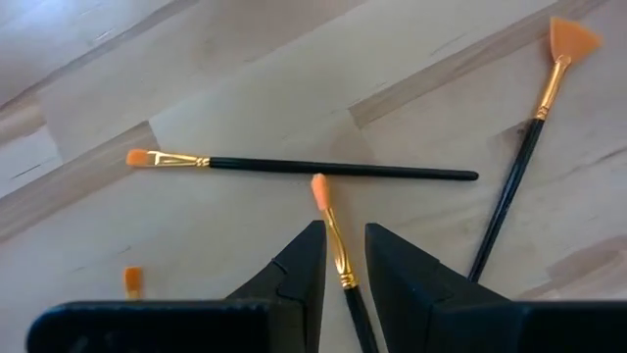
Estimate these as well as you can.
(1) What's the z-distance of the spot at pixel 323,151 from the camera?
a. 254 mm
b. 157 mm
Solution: b
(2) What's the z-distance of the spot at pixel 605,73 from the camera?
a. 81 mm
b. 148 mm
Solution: b
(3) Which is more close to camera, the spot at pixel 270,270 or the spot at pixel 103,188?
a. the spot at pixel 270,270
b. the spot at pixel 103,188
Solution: a
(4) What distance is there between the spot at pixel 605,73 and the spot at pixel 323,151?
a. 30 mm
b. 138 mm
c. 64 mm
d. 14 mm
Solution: b
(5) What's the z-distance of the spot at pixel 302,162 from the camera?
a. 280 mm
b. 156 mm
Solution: b
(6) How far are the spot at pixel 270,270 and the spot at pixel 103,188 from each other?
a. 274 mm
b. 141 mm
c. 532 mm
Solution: b
